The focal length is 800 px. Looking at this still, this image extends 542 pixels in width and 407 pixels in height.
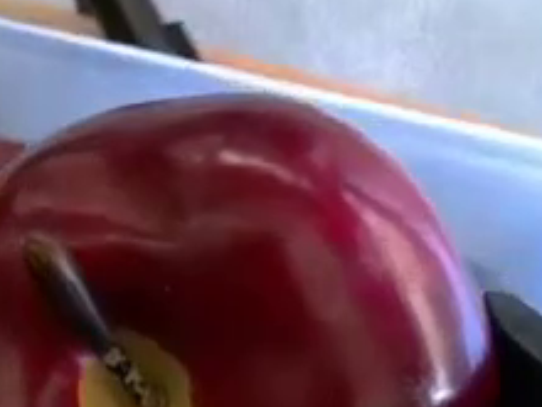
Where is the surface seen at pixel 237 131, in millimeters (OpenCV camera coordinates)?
(-4, -8, 88)

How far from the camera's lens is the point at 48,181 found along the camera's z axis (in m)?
0.088

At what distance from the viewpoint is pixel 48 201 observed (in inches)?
3.43

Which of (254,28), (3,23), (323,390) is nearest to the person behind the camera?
(323,390)

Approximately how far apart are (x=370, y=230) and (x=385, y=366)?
0.045 feet

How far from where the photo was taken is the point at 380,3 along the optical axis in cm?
123.9

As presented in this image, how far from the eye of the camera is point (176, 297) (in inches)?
3.25

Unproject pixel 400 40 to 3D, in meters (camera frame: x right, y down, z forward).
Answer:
(0.188, -0.241, 1.221)

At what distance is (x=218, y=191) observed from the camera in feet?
0.274

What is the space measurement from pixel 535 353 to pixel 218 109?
0.042 m

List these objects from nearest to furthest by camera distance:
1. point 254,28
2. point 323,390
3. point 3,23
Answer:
point 323,390 → point 3,23 → point 254,28

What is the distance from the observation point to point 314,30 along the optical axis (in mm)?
1209

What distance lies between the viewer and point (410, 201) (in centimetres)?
9.1

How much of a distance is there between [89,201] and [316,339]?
1.12 inches

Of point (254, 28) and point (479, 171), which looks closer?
point (479, 171)

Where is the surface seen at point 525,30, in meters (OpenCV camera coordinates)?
(0.378, -0.258, 1.252)

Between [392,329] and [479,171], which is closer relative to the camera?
[392,329]

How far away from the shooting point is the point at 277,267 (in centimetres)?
8.0

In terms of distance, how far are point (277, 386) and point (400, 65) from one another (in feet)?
3.814

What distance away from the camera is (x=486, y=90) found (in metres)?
1.210

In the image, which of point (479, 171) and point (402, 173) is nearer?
point (402, 173)
